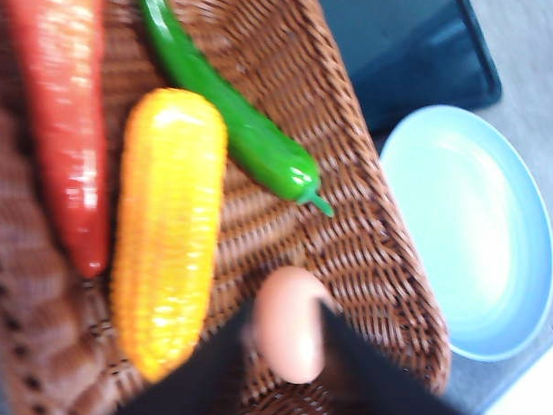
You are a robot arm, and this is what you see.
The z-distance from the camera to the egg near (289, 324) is 20.5 centimeters.
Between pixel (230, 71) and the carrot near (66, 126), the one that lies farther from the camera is pixel (230, 71).
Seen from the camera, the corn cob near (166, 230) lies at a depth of 18.2 centimeters.
